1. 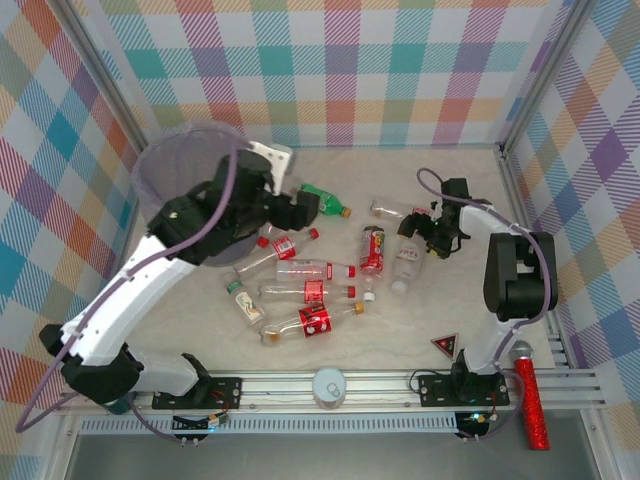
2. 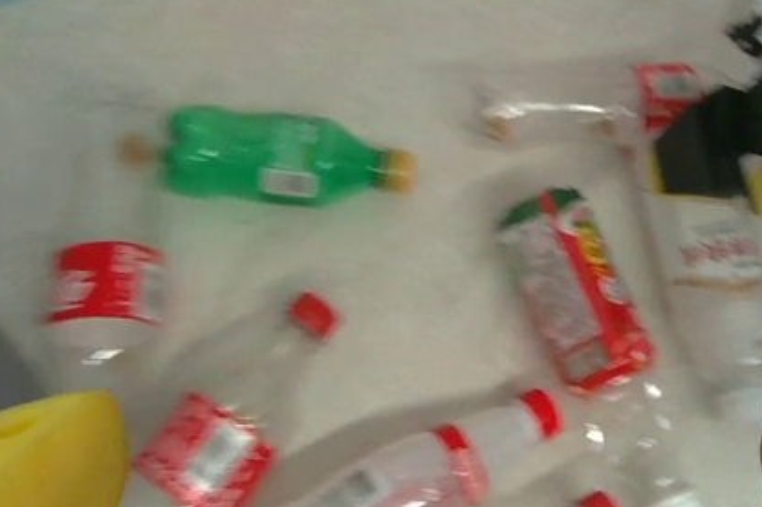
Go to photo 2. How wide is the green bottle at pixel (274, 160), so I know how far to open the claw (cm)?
6
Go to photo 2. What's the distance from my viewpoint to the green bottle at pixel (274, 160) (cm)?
45
